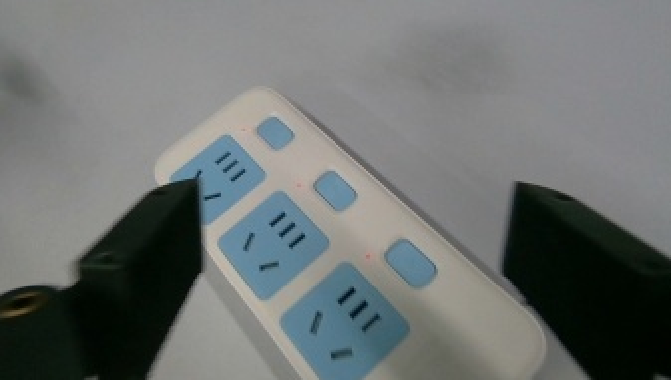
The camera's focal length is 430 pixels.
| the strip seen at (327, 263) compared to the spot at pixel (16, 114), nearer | the strip seen at (327, 263) |
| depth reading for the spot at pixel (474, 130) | 8.4 inches |
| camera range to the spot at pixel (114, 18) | 12.0 inches |
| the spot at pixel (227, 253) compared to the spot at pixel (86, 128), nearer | the spot at pixel (227, 253) |
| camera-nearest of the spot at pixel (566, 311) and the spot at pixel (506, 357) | the spot at pixel (566, 311) |
